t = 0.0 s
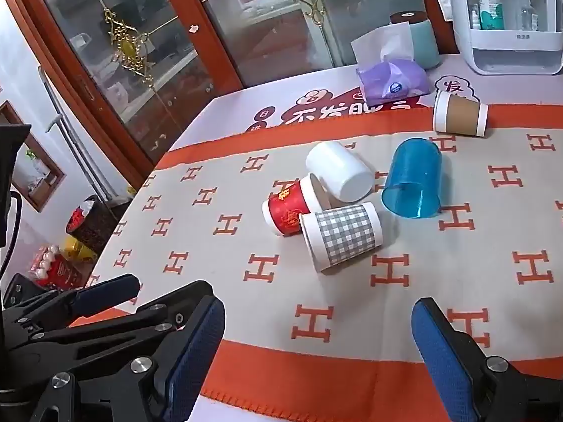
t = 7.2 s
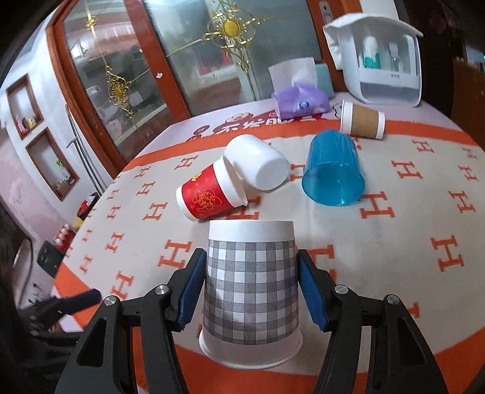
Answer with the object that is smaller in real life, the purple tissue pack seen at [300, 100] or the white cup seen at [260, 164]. the white cup
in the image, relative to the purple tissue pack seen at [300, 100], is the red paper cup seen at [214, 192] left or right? left
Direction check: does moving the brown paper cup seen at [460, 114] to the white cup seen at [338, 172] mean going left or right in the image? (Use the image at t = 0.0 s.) left
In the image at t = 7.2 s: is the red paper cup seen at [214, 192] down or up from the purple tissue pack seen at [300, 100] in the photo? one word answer down
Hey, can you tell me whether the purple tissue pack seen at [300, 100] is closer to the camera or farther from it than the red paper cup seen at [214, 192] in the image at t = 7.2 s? farther
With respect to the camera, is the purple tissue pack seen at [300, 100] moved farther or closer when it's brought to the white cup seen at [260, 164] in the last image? closer
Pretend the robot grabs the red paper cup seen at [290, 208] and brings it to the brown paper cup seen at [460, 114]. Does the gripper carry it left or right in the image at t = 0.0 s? right
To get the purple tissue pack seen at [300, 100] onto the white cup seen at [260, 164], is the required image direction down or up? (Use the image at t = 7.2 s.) down
